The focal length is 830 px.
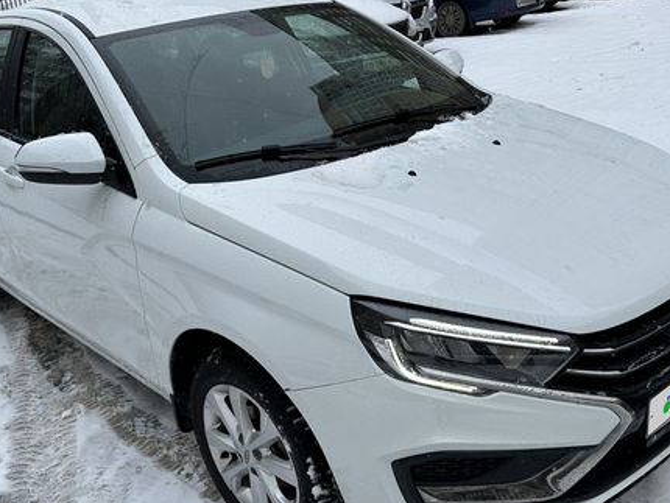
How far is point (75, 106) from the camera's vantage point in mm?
3243

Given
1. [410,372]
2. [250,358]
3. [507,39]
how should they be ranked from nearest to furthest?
[410,372] < [250,358] < [507,39]

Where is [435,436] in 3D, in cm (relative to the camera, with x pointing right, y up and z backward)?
(26, -49, -216)

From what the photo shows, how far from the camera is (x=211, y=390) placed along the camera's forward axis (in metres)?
2.74

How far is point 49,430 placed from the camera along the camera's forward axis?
11.9 ft

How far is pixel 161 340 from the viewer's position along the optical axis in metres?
2.90

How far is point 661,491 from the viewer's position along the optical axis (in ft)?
9.42

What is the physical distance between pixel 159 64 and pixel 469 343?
1.76 meters

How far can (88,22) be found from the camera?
135 inches

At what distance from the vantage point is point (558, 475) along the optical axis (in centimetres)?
222

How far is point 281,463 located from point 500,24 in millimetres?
12988

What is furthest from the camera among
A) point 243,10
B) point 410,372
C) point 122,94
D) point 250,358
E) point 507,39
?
point 507,39

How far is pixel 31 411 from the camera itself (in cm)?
379

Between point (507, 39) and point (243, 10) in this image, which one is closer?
point (243, 10)

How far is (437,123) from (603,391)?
1.42 m

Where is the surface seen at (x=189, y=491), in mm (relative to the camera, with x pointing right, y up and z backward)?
(-553, -910, -3107)

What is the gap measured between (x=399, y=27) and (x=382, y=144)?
7318 millimetres

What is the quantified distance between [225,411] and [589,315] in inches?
48.6

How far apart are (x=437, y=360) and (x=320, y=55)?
1.77 metres

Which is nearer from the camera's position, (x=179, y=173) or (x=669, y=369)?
(x=669, y=369)

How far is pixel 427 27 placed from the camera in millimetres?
11814

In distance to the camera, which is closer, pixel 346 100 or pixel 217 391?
pixel 217 391

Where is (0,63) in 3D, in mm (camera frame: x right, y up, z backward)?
(-1581, 891, -3901)
